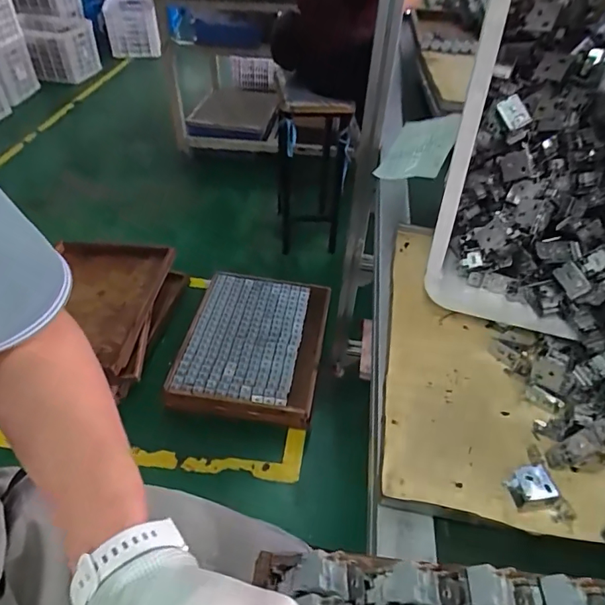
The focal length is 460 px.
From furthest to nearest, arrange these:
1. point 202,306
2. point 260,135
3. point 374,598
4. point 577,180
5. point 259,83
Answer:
point 259,83, point 260,135, point 202,306, point 577,180, point 374,598

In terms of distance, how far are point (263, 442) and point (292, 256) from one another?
804 mm

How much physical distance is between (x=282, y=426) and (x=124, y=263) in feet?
2.238

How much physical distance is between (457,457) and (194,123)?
2007 mm

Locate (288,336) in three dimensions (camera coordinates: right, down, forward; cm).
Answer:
(-4.1, 9.9, 133.4)

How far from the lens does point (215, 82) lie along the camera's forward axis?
86.37 inches

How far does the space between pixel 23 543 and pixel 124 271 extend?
112.4cm

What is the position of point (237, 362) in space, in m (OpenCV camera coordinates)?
(-0.179, 0.166, 1.273)

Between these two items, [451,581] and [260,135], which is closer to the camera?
[451,581]

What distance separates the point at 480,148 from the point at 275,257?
4.225 feet

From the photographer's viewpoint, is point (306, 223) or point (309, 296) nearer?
point (309, 296)

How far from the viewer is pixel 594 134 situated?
0.517m

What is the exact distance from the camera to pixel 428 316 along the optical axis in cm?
56.7

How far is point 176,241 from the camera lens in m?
1.971

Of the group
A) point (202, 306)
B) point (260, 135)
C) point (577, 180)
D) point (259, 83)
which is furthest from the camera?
point (259, 83)

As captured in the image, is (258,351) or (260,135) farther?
(260,135)

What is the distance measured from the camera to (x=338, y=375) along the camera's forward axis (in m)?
1.384

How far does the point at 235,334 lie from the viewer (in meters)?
1.340

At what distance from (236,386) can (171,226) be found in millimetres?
1072

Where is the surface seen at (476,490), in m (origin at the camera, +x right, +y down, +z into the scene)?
(0.155, 0.167, 0.408)

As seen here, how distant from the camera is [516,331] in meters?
0.532

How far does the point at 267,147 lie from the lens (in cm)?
197.6

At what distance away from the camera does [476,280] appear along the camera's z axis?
551 millimetres
